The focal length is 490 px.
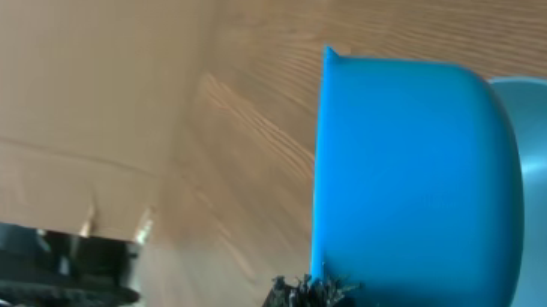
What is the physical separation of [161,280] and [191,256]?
0.456 feet

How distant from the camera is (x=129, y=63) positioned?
2.909ft

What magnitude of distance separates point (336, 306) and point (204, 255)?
26.30 inches

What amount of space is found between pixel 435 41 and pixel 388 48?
0.194 ft

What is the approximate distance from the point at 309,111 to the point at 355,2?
13.2 centimetres

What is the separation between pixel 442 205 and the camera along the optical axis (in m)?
0.098

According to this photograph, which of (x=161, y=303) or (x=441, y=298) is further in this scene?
(x=161, y=303)

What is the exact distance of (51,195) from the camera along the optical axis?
94.8 cm

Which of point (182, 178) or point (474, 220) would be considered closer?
point (474, 220)

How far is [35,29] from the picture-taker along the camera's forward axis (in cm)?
80.7

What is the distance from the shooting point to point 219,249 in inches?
27.16

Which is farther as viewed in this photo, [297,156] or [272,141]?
[272,141]

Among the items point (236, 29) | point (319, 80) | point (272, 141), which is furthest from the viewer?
point (236, 29)

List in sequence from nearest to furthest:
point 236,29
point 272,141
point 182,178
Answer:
1. point 272,141
2. point 236,29
3. point 182,178

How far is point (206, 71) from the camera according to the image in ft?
3.014

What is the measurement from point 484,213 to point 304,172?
43.9 centimetres

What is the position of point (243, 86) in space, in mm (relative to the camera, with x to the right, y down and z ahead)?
(-44, -103, 746)

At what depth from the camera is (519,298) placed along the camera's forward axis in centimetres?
25.6

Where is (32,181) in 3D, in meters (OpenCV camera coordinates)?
(-0.432, 0.050, 0.924)

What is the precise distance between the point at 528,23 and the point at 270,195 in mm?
356

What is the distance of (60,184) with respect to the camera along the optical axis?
94.4 centimetres

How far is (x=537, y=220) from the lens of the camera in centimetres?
24.8

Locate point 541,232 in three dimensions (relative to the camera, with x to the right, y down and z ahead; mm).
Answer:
(142, 42, 245)
